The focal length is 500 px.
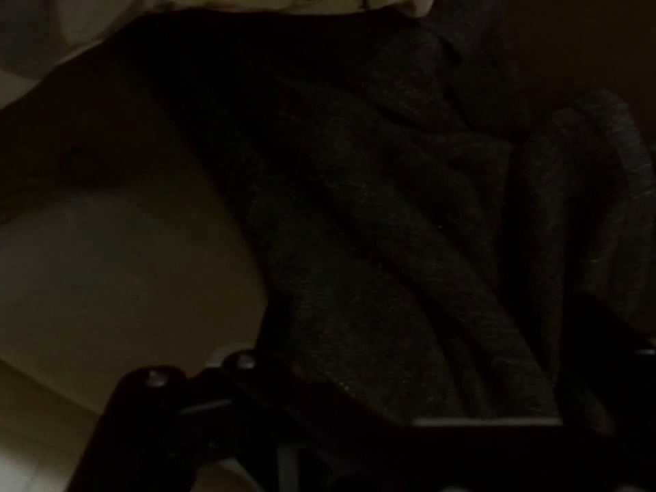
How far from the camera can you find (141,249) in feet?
0.902

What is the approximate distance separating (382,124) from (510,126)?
0.513 feet

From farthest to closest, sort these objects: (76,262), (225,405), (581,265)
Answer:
1. (581,265)
2. (76,262)
3. (225,405)

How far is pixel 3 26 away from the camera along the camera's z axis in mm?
164

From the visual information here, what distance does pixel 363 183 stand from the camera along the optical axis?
325mm

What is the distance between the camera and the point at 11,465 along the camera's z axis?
0.311 meters

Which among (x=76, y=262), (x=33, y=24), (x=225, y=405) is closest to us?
(x=225, y=405)

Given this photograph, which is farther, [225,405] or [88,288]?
[88,288]

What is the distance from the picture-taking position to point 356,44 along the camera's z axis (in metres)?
0.341

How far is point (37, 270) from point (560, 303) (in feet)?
1.238

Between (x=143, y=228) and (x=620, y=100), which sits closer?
(x=143, y=228)

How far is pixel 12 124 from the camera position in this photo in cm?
27.2

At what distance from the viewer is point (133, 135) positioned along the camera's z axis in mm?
300

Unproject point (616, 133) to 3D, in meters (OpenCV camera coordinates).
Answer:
(0.243, -0.095, 0.418)

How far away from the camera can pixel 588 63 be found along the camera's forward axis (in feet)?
1.366

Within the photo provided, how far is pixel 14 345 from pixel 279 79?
0.698 ft

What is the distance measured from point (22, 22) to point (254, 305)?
175 millimetres

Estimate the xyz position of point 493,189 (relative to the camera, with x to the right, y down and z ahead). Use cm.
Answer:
(13.4, -4.6, 40.4)

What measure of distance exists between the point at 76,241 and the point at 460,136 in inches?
10.44

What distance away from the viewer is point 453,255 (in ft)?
1.138

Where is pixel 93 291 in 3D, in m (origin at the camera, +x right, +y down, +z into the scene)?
(-0.121, 0.023, 0.261)

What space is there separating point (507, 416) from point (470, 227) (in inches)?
5.51
